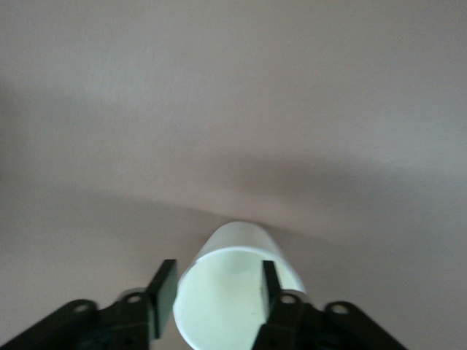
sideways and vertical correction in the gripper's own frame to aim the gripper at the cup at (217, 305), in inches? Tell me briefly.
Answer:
You'd move 0.1 inches to the left and 1.5 inches down.
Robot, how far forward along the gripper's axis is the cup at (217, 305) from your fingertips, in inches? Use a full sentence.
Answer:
Only counting the approach direction, the cup at (217, 305) is forward of the fingertip plane by 1.7 inches.
